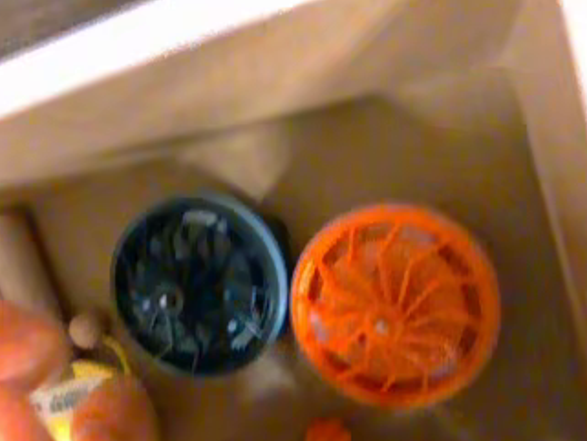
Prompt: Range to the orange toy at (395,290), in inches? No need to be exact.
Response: 6 in

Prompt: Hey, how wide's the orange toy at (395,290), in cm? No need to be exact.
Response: 5 cm

